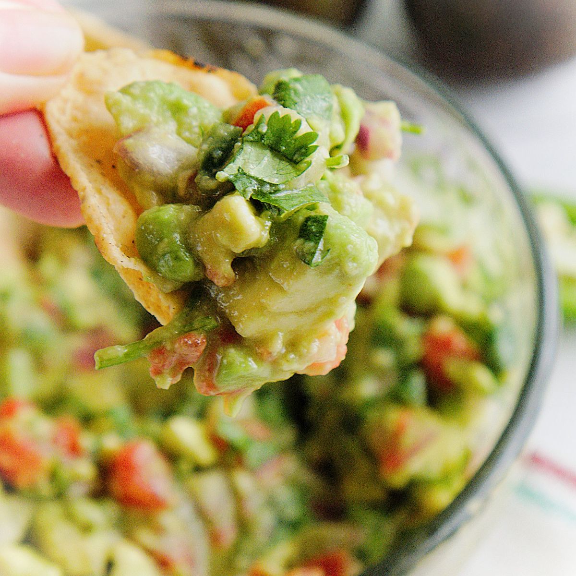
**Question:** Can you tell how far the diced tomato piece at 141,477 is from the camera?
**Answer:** about 23.2 centimeters

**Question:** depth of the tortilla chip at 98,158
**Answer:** about 16.8 centimeters

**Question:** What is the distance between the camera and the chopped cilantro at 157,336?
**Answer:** about 15.2 centimeters

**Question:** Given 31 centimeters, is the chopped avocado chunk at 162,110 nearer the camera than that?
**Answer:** yes

